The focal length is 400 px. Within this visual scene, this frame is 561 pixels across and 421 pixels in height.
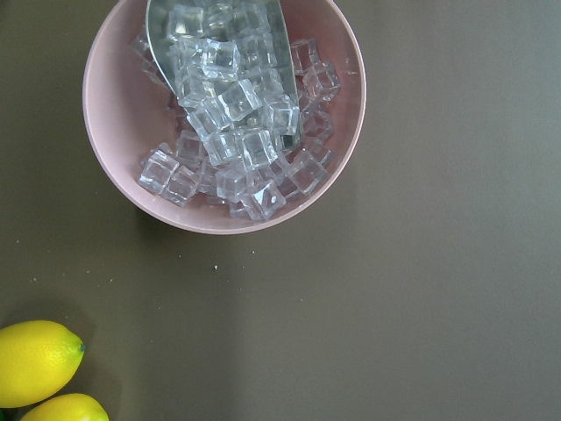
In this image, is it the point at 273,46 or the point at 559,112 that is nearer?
the point at 273,46

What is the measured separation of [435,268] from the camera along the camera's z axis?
0.372 meters

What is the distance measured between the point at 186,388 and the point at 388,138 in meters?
0.301

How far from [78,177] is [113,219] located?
5.3cm

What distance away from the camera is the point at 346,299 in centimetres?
37.4

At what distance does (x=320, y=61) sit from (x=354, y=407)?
30.8cm

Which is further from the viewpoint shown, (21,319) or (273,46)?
(21,319)

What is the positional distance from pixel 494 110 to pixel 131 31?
0.323m

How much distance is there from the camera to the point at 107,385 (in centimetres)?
37.9

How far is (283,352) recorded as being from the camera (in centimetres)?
37.5

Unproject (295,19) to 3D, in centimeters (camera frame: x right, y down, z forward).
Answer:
(1.2, -15.3, 32.7)

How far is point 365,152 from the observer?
1.240 ft

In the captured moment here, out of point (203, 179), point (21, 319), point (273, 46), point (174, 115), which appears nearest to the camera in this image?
point (273, 46)

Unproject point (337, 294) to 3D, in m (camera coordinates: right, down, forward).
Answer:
(0.052, 0.079, 0.375)

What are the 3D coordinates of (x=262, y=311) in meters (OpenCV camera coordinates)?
(-0.017, 0.096, 0.377)

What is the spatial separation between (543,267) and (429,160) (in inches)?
5.57

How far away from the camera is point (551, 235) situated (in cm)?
36.9

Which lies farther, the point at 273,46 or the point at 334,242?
the point at 334,242

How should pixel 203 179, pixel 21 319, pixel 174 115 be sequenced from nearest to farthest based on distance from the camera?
1. pixel 203 179
2. pixel 174 115
3. pixel 21 319

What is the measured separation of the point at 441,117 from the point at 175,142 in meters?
0.245

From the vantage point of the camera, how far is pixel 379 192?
37.6 centimetres

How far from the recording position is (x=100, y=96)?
30.0 centimetres

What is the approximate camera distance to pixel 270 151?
0.965ft
